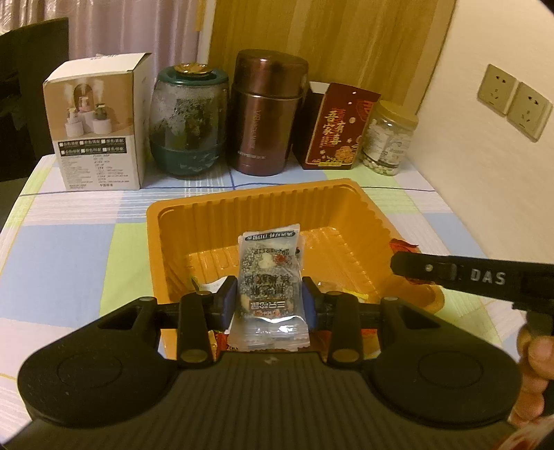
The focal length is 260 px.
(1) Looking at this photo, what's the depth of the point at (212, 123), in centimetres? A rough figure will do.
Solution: 35
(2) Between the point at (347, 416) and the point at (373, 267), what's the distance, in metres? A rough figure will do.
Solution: 0.30
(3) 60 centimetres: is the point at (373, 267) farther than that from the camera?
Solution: No
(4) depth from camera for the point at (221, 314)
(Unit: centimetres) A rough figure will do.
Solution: 10
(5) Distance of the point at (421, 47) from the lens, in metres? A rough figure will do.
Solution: 0.41
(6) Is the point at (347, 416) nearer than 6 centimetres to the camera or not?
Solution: Yes
